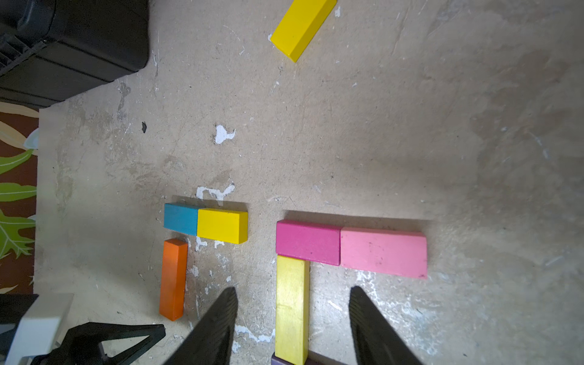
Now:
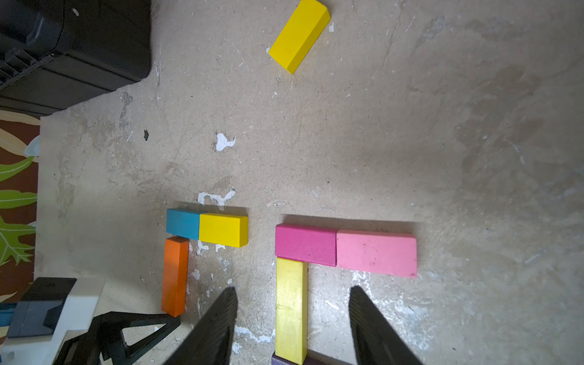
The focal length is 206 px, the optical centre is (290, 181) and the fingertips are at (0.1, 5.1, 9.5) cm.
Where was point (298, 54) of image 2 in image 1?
[301, 40]
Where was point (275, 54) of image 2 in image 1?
[277, 41]
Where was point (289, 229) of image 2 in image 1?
[290, 226]
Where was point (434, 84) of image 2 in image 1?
[448, 71]
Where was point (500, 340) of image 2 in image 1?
[516, 347]
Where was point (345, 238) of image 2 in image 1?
[350, 236]
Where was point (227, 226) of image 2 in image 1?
[226, 221]
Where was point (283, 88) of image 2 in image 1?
[285, 77]
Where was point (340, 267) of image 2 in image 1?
[344, 267]
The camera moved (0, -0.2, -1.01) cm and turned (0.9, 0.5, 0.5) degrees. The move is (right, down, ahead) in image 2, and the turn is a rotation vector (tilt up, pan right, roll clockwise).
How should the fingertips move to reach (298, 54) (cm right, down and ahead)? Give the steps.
Same point in image 1: (301, 40)
Lens distortion: small
With the camera's turn undone = (301, 40) rotated by (-0.9, -0.5, -0.5) degrees = (298, 45)
Parallax in y = 45 - 54 = -9 px, too small to triangulate
Depth ≈ 20.2 cm
Right of the camera ≈ 0.8 cm
Down from the camera ≈ -11.7 cm
From the fingertips = (right, down, depth) - fingertips = (0.8, -11.7, 20.2) - (0.1, 5.1, 9.5) = (0.7, -16.8, 10.7) cm
If I closed now, would that point be between the fingertips? no
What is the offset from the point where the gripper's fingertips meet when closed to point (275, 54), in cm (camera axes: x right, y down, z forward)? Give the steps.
Same point in image 1: (277, 41)
Lens distortion: small
With the camera's turn undone = (277, 41) rotated by (-0.9, -0.5, -0.5) degrees = (274, 46)
Parallax in y = 46 - 54 = -8 px, too small to triangulate
Depth ≈ 20.9 cm
Right of the camera ≈ -1.5 cm
Down from the camera ≈ -12.0 cm
From the fingertips = (right, down, depth) - fingertips = (-1.5, -12.0, 20.9) - (0.1, 5.1, 9.5) = (-1.6, -17.1, 11.4) cm
If I closed now, would that point be between the fingertips? no
